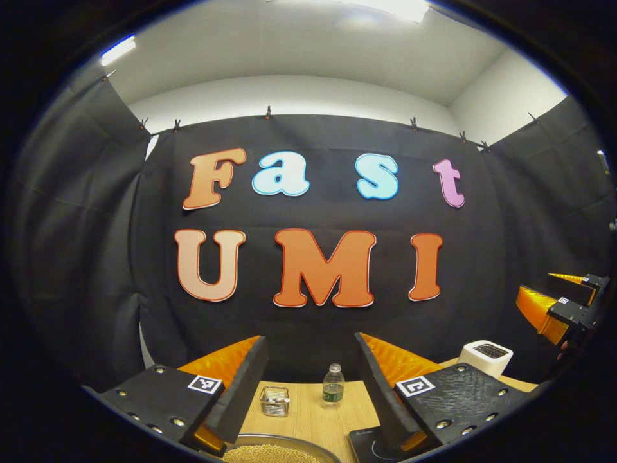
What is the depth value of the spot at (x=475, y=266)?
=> about 50.1 cm
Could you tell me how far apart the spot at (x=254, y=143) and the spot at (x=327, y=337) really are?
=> about 73.8 cm
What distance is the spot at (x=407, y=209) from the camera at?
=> about 58.9 cm
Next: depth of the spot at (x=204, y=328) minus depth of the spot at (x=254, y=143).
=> about -8.5 cm
